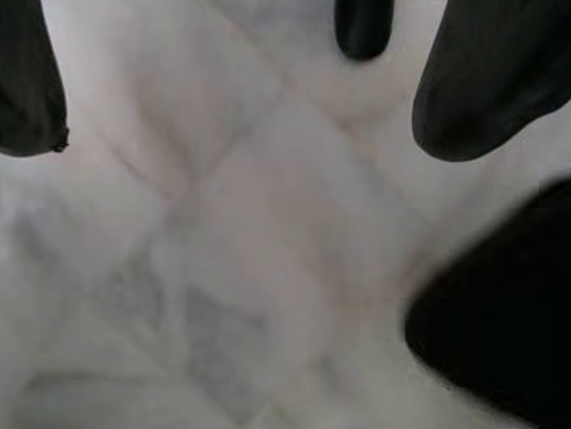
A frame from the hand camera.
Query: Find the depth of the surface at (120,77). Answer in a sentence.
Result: In this image, the depth of the surface at (120,77) is roughly 0.590 meters.
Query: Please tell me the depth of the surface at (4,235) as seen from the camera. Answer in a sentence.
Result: In this image, the depth of the surface at (4,235) is roughly 0.598 meters.
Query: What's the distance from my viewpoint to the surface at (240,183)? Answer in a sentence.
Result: Judging by eye, the surface at (240,183) is 0.638 meters from the camera.
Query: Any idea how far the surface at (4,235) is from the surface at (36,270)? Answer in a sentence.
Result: The surface at (36,270) lies at a distance from the surface at (4,235) of about 0.053 meters.
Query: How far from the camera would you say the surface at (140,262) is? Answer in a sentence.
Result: The distance from the camera to the surface at (140,262) is 0.632 meters.
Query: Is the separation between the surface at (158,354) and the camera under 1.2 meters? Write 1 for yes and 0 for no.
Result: 1
